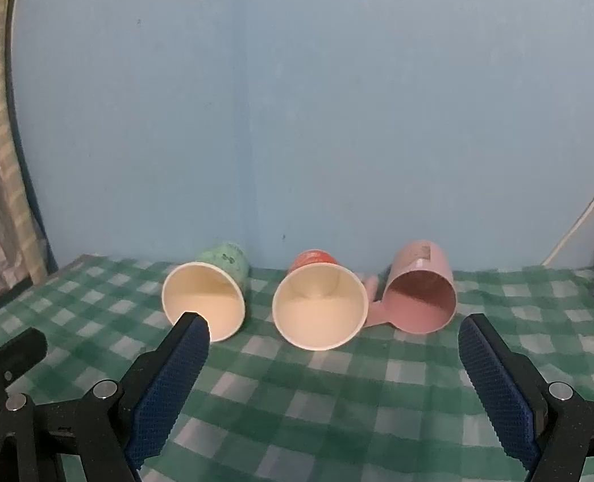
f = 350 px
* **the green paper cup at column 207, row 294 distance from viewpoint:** 37.4 cm
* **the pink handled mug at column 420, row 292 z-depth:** 37.5 cm
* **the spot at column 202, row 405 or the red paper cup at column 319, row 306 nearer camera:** The spot at column 202, row 405
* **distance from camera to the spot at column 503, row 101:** 35.1 cm
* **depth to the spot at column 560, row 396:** 6.1 cm
